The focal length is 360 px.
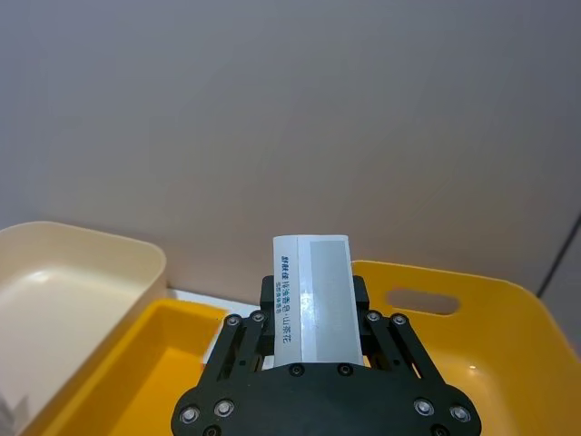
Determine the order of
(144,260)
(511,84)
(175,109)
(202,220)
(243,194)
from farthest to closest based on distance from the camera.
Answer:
(144,260) > (202,220) > (243,194) > (175,109) > (511,84)

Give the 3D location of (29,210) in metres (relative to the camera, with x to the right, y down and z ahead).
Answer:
(-0.366, -0.011, 0.492)

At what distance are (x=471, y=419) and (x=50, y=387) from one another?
0.417m

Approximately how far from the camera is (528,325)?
0.348 m

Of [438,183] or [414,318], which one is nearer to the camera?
[438,183]

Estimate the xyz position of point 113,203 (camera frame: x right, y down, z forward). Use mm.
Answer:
(-227, -18, 451)

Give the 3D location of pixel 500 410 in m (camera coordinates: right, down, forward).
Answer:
(0.216, 0.199, 0.366)

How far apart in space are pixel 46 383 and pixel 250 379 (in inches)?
14.59

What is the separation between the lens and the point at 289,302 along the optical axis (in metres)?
0.151

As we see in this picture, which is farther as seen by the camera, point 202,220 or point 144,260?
point 144,260

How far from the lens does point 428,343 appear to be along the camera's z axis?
41.6 centimetres

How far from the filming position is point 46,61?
37.1 centimetres

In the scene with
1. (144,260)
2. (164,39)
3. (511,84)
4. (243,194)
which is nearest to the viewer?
(511,84)

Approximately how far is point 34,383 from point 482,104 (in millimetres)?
513

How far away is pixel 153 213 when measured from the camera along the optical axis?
0.443 meters

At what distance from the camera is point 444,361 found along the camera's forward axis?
41.5 centimetres

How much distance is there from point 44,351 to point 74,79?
1.002 ft

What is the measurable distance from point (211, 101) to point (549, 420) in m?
0.420

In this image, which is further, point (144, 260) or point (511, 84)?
point (144, 260)

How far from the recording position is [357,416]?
0.346 feet

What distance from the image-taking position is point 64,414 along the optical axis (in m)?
0.275

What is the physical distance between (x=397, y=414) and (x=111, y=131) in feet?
1.327

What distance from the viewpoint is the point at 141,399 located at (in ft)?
1.175
